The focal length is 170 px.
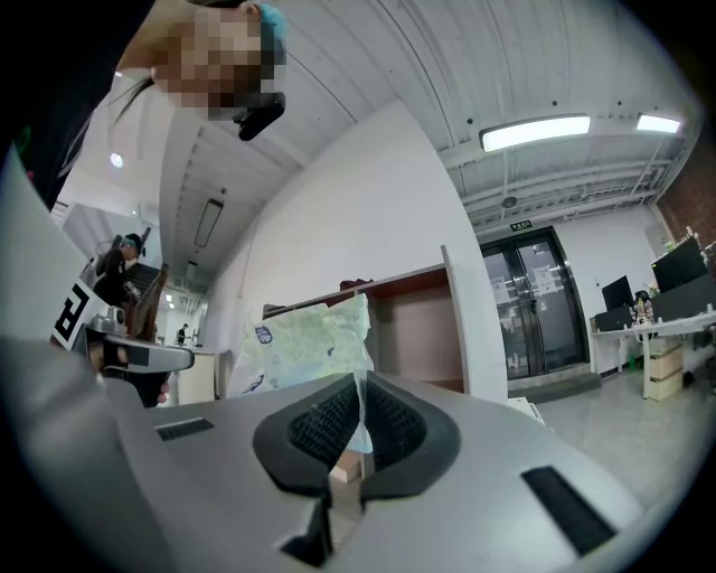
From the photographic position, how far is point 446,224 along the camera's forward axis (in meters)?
0.565

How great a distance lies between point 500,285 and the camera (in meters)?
2.952

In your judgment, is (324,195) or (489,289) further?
(324,195)

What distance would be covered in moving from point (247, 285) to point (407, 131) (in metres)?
1.968

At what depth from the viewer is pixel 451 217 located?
560 mm

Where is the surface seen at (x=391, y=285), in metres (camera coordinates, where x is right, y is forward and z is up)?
(0.090, 0.502, 0.001)

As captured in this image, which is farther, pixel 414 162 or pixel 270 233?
pixel 270 233

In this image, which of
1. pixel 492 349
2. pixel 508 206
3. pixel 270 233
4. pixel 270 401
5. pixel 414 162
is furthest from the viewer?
pixel 508 206

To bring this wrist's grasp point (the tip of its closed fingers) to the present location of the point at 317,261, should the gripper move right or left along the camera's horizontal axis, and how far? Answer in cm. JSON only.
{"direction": "left", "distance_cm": 24.7}

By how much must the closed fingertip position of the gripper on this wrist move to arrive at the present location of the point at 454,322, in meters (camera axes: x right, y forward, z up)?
(0.282, 0.348, -0.054)

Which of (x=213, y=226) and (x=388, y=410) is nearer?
(x=388, y=410)

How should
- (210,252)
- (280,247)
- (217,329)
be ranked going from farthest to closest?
1. (210,252)
2. (217,329)
3. (280,247)

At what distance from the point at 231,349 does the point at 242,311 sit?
0.487 meters

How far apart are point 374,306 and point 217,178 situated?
2.601 m

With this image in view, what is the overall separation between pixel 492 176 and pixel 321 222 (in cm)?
250.8

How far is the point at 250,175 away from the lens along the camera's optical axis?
66.07 inches

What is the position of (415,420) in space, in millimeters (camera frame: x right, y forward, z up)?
(23, 59, -57)

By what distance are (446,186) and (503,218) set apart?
3101mm

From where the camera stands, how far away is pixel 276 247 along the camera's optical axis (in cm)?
137.6

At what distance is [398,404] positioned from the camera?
0.232ft

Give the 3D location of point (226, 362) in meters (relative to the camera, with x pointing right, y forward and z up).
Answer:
(-1.579, 1.581, -0.890)

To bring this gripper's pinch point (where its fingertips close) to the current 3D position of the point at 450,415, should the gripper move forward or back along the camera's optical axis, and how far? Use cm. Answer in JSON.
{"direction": "back", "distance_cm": 5.3}

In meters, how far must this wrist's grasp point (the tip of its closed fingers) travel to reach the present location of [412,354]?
0.458

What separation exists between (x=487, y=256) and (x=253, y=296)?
424.9 cm

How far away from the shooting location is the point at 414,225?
2.113ft

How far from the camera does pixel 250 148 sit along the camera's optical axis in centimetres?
137.0

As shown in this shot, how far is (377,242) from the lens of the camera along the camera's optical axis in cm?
73.1
